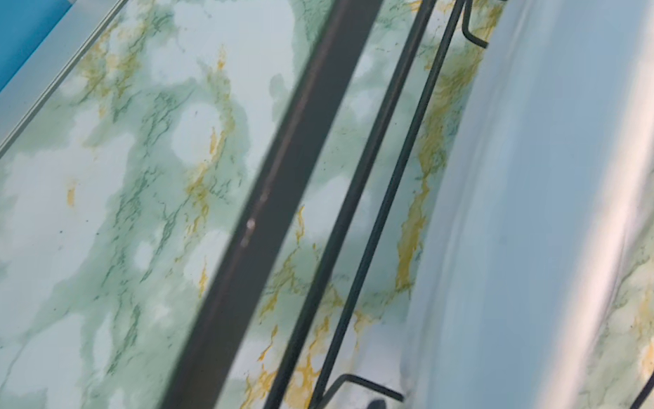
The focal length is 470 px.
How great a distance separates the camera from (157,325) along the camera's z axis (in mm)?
227

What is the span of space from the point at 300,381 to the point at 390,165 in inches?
3.76

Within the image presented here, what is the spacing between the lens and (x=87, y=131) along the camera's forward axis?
0.798 ft

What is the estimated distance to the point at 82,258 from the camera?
23.7 cm

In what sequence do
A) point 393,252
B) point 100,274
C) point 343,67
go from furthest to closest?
point 100,274, point 393,252, point 343,67

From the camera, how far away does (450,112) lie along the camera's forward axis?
0.21m

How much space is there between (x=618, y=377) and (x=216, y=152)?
0.654ft

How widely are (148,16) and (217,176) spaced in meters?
0.09

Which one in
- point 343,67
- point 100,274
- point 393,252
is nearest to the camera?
point 343,67

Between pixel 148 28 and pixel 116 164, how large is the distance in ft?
0.21

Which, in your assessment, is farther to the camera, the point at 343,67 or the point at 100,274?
the point at 100,274

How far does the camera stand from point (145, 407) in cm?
22.4

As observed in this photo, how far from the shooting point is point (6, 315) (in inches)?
9.44

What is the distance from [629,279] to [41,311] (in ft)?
0.85

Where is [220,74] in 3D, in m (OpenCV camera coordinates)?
(-0.050, -0.060, 0.235)

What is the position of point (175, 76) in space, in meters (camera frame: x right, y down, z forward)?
(-0.071, -0.060, 0.239)

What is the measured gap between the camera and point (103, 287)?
233 mm

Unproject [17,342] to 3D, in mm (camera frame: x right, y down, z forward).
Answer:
(-132, 54, 238)

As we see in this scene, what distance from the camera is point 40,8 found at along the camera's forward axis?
267 millimetres

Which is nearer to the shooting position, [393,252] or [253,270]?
[253,270]

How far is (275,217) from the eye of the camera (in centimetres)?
5.9
